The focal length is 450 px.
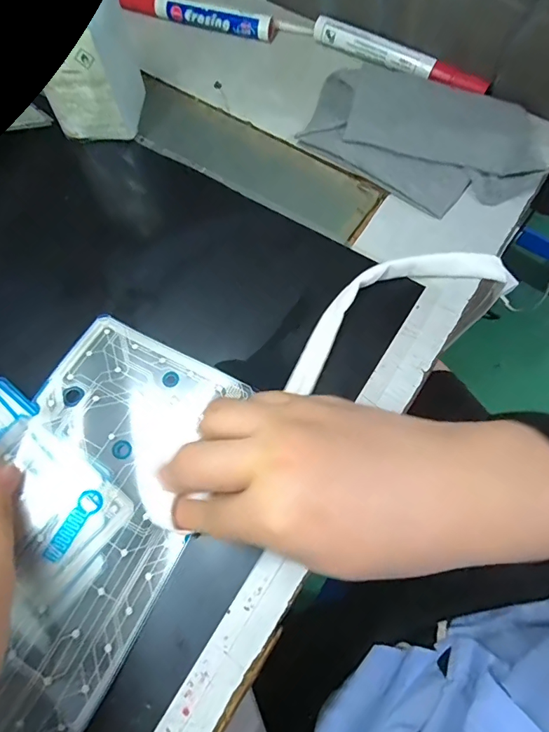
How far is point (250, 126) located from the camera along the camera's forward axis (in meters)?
0.331

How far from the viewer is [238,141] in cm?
32.4

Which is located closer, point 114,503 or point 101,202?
point 114,503

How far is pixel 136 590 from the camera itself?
213mm

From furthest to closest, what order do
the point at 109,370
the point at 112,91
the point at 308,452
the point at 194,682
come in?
the point at 112,91, the point at 109,370, the point at 194,682, the point at 308,452

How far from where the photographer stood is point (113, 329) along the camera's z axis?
0.261m

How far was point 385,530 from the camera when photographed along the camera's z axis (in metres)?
0.175

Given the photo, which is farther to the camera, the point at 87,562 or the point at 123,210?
the point at 123,210

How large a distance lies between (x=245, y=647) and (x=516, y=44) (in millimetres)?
380

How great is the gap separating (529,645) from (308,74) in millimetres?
444

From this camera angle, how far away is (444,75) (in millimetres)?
327

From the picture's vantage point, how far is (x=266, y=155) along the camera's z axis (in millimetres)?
317

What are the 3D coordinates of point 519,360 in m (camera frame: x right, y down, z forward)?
(0.631, -0.015, 1.164)

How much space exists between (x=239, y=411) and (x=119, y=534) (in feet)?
0.302

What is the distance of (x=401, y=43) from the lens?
13.14 inches

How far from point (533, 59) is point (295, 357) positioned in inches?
9.63

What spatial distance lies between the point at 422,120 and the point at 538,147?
0.081m

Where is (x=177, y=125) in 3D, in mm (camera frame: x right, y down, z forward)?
(-72, -177, 327)

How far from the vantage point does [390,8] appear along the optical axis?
31.7cm

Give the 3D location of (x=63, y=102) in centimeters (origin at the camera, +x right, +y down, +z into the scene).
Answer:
(-13.9, -17.3, 29.0)

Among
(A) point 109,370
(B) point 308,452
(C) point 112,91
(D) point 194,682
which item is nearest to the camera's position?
(B) point 308,452

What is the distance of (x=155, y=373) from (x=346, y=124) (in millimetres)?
220

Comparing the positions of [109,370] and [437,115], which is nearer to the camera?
[109,370]
